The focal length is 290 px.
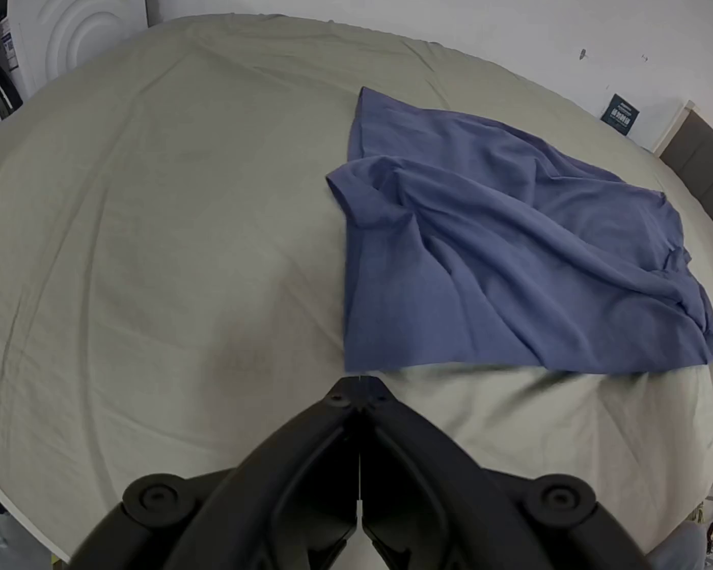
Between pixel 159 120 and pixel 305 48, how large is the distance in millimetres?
324

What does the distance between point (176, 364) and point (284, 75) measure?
1.230ft

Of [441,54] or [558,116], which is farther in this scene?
[441,54]

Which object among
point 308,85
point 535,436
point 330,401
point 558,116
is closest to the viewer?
point 330,401

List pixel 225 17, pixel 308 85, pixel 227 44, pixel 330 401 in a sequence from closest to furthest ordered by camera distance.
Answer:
pixel 330 401, pixel 308 85, pixel 227 44, pixel 225 17

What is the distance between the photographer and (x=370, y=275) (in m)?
0.181

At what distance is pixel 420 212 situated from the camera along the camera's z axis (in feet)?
0.664

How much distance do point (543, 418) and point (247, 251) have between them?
228 mm

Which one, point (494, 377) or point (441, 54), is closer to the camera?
point (494, 377)

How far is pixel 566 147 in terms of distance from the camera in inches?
14.87

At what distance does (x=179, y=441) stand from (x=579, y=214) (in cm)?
40.4

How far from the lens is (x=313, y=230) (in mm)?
199

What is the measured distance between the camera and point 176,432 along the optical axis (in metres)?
0.123

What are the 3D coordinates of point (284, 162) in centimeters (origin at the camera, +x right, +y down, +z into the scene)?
(-6.2, -10.4, 22.7)

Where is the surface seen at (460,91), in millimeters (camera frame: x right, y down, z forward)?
(180, -327, 398)

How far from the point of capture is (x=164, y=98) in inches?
10.25

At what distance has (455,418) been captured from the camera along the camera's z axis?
15.2 centimetres

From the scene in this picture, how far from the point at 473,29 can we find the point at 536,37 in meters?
0.227

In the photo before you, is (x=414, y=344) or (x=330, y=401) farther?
(x=414, y=344)

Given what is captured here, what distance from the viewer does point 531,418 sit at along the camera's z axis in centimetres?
15.6

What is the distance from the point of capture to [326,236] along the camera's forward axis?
19.8 centimetres

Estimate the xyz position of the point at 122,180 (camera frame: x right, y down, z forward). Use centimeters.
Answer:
(-21.0, -8.7, 19.2)

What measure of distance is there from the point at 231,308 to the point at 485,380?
161mm
